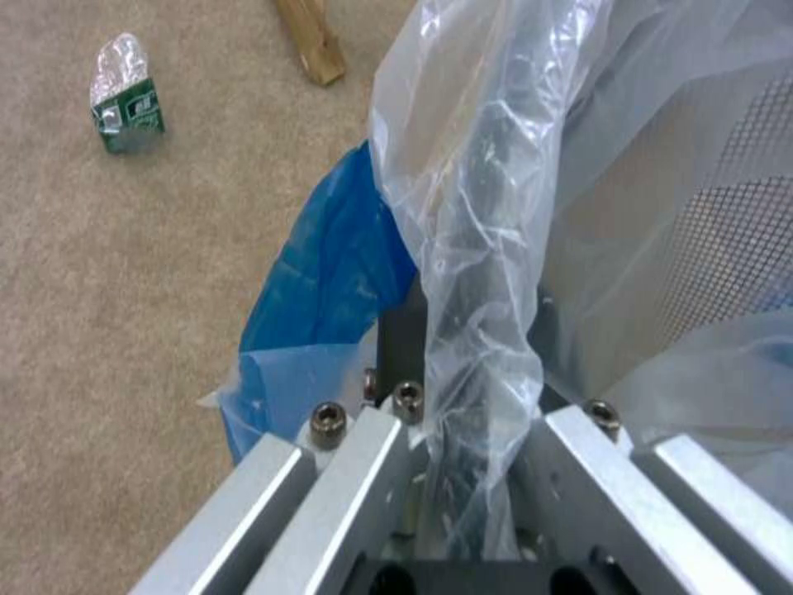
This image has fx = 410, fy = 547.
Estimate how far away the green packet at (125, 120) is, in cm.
49.8
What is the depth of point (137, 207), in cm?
51.3
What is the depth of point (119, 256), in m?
0.487
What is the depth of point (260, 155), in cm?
56.1
